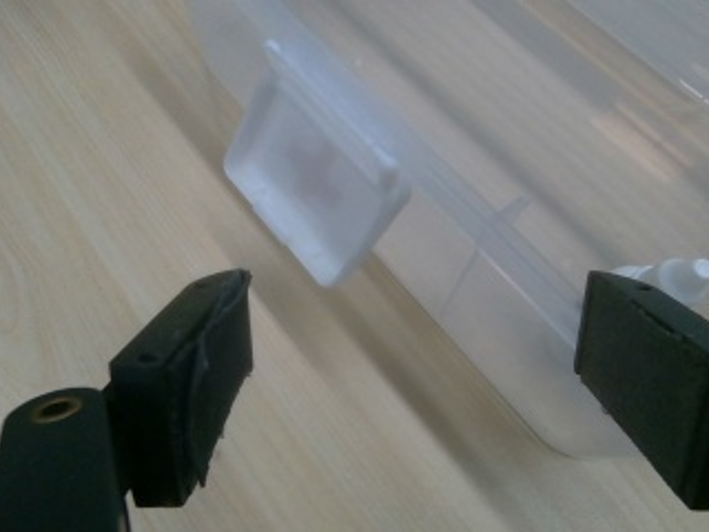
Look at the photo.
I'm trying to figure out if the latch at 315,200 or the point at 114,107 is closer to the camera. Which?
The latch at 315,200.
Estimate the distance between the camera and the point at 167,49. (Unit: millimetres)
279 millimeters.
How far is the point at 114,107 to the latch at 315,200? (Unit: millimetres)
158 millimeters.
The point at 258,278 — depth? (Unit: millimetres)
228 millimeters.
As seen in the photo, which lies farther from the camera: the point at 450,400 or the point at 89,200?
The point at 89,200.
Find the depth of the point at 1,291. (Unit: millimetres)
222 millimeters.
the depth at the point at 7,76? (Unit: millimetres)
269 millimeters.
